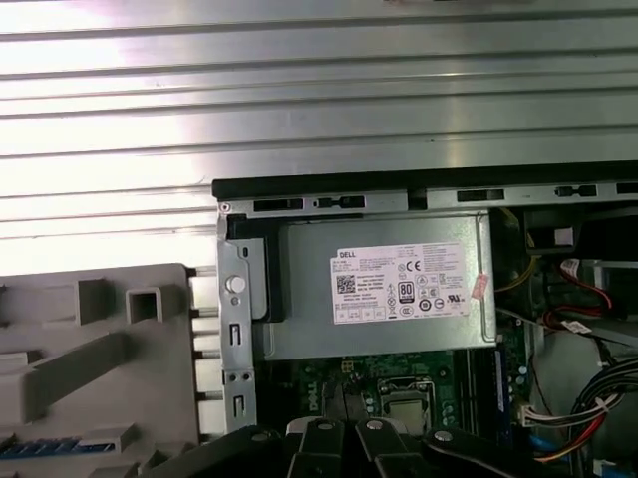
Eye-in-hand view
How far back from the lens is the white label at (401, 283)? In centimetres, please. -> around 22.5 cm
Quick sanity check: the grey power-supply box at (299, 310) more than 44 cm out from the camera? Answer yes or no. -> no
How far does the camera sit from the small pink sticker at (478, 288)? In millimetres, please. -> around 226 mm
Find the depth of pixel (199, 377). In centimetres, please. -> around 37.5 cm
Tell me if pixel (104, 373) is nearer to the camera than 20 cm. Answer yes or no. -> no
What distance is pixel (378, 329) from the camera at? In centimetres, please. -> around 22.4 cm
